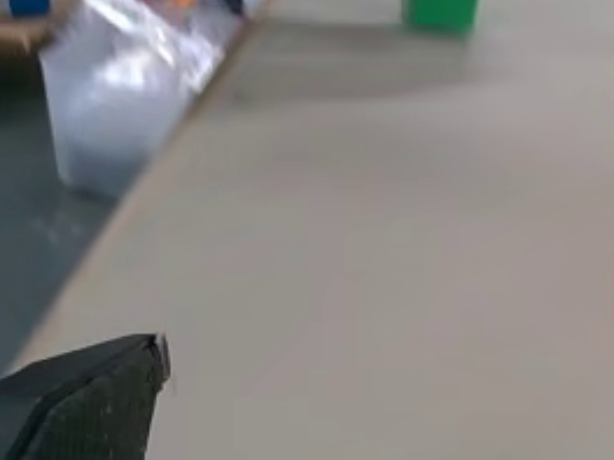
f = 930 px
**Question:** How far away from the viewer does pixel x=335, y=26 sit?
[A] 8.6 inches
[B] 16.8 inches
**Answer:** B

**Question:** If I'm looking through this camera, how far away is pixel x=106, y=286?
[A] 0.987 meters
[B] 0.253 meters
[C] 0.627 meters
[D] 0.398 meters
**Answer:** B

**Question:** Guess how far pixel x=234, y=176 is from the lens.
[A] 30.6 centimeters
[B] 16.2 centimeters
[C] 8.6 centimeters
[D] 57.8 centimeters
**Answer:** A

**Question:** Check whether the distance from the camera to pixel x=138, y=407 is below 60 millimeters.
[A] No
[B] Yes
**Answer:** A

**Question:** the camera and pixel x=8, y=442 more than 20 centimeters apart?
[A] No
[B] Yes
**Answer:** A

